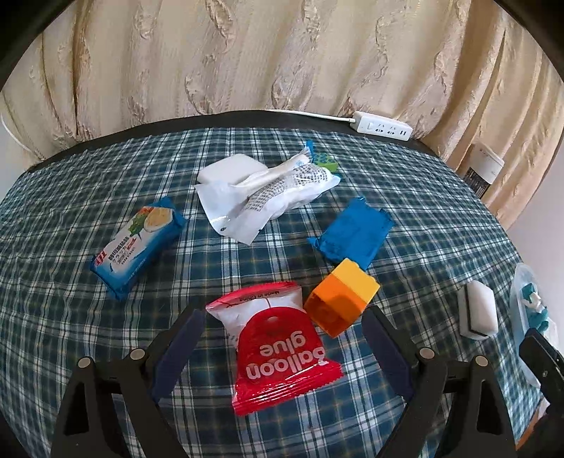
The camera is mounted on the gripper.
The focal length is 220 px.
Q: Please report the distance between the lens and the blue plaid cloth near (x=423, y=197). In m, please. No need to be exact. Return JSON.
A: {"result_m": 0.28}
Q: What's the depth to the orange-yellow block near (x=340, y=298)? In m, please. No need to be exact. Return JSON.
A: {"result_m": 0.13}
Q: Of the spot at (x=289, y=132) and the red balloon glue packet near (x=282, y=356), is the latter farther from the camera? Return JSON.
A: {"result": false}
